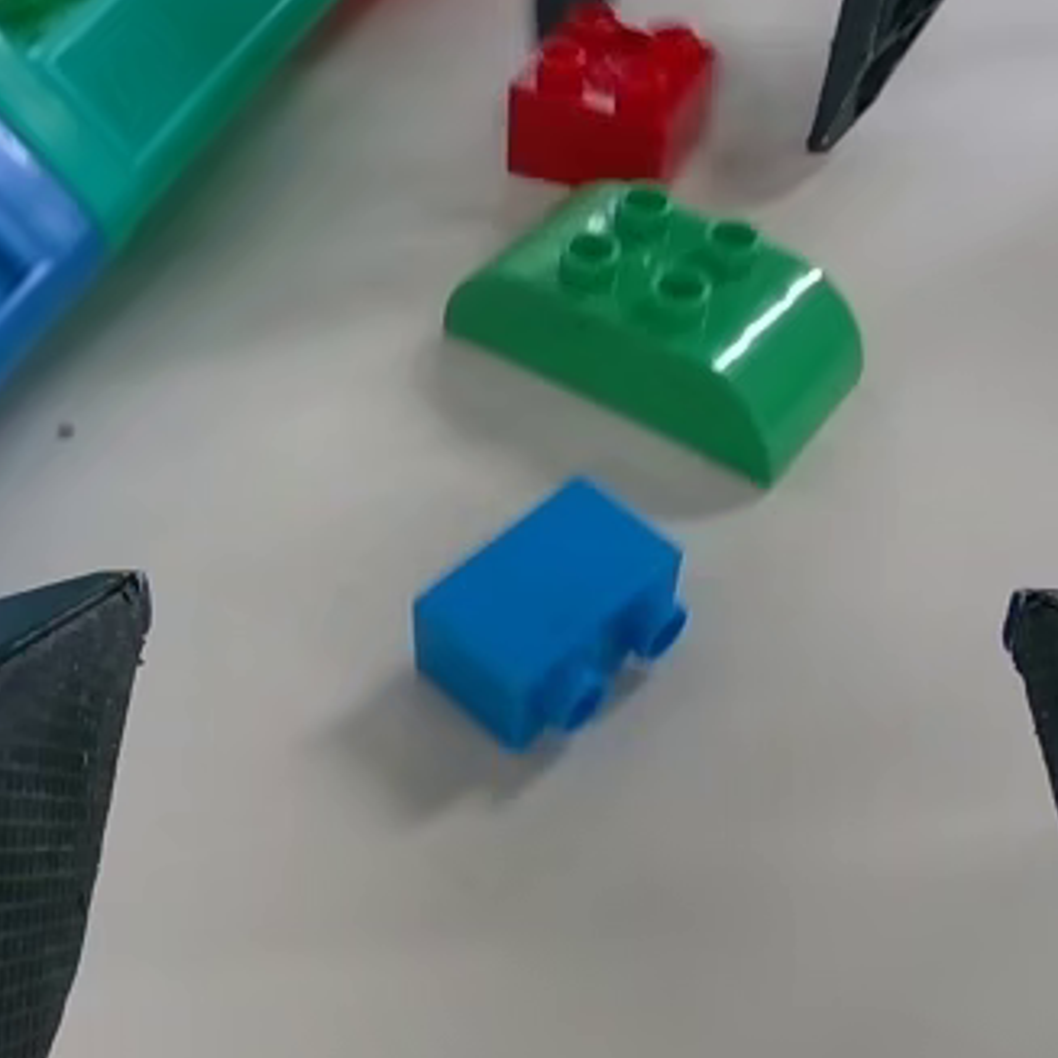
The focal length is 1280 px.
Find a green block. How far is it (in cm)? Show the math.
Pixel: (661, 312)
Endpoints: (519, 240), (842, 397)
Size in the image = sqrt((842 - 519)^2 + (397 - 240)^2) = 359 px
Real size ≈ 5.8 cm
Depth = focal length * real size / size in the image = 1280 * 5.8 / 359 = 20.7 cm
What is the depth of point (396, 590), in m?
0.181
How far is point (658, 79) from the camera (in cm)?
23.7
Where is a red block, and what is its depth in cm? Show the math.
Pixel: (609, 101)
Endpoints: (509, 93), (710, 93)
Size in the image = 710 - 509 = 201 px
Real size ≈ 3.9 cm
Depth = focal length * real size / size in the image = 1280 * 3.9 / 201 = 24.8 cm
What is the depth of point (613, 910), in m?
0.147
